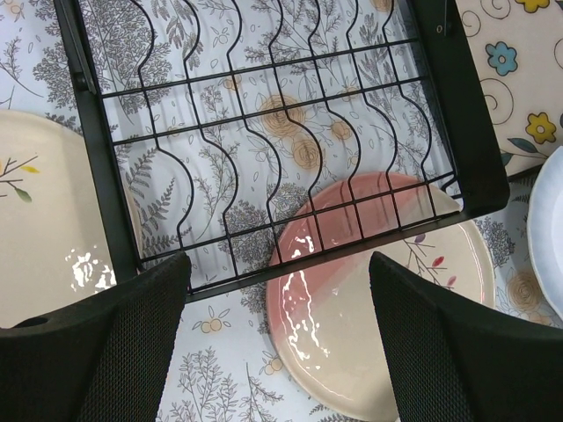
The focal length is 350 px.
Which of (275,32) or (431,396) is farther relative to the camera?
(275,32)

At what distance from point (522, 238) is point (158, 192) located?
0.347 metres

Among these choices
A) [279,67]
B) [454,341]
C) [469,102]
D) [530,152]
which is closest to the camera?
[454,341]

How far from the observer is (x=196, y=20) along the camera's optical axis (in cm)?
30.0

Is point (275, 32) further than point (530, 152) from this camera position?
No

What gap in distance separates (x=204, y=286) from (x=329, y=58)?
23.2 cm

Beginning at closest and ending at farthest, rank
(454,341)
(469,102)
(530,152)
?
(454,341) → (469,102) → (530,152)

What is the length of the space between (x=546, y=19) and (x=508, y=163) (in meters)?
0.165

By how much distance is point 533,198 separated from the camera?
29.9cm

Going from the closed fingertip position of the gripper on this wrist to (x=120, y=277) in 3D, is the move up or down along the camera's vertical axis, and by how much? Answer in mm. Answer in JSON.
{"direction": "down", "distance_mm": 21}

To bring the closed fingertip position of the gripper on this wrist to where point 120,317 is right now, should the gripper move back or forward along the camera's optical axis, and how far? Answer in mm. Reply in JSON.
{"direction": "back", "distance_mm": 63}

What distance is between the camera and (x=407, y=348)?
103mm

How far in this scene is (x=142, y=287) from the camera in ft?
0.333

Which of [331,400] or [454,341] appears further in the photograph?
[331,400]

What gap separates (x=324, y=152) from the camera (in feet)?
1.017

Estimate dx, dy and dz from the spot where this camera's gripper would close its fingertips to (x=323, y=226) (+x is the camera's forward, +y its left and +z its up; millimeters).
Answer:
(146, -37, 9)

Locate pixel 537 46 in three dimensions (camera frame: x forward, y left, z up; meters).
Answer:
(0.350, -0.262, 0.173)

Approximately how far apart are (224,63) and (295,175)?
0.379 feet

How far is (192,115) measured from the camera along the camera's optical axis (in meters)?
0.292

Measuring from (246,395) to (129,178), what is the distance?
0.200 m

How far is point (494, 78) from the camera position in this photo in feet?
1.110

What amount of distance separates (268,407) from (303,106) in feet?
0.850

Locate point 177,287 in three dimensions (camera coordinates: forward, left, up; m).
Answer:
(0.131, 0.040, -0.028)

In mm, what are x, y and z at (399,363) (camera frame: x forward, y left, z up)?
(110, -38, -48)

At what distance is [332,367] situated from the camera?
28.7 centimetres

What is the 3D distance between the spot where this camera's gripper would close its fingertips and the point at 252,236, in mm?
145

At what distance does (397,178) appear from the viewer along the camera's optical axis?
310 mm
